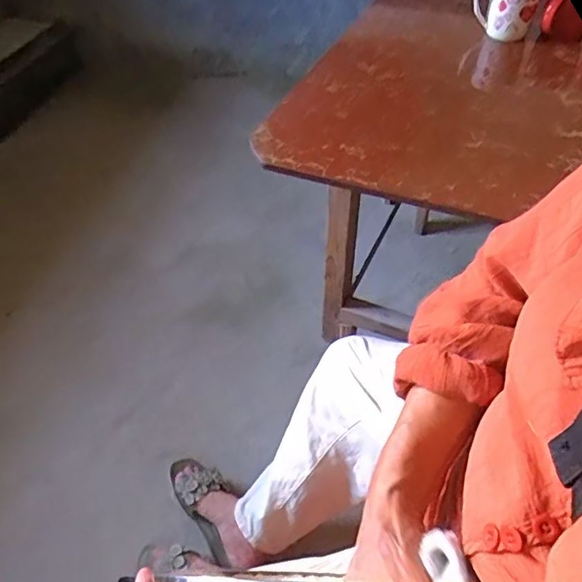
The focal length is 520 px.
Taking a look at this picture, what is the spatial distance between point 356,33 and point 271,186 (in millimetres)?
641

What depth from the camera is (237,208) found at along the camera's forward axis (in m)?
1.391

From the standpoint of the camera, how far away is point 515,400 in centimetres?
28.0

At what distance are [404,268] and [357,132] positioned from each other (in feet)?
2.471

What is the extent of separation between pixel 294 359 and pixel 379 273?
34.6 centimetres

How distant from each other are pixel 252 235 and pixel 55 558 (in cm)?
85.1

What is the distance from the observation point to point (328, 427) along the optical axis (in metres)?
0.703

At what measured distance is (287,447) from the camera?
765 mm

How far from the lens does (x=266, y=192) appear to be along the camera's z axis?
1459 mm

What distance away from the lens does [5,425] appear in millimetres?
1203

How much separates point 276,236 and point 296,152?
0.857m

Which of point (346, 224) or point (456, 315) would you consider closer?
point (456, 315)

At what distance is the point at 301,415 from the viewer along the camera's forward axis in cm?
74.2

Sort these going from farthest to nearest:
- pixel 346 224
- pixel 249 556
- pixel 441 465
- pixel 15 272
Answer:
pixel 15 272, pixel 249 556, pixel 346 224, pixel 441 465

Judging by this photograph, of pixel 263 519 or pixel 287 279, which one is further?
pixel 287 279

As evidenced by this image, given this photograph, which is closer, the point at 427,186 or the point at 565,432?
the point at 565,432

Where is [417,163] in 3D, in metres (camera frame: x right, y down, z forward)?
(0.144, -0.144, 0.585)

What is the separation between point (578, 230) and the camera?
11.43 inches

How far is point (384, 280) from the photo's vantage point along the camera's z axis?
131.5 cm

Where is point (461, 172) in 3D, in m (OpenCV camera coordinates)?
(0.191, -0.134, 0.577)

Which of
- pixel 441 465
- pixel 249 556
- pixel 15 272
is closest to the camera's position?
pixel 441 465

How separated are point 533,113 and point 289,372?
2.265 feet

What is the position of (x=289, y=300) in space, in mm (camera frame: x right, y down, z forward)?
(-1, 23, 1275)
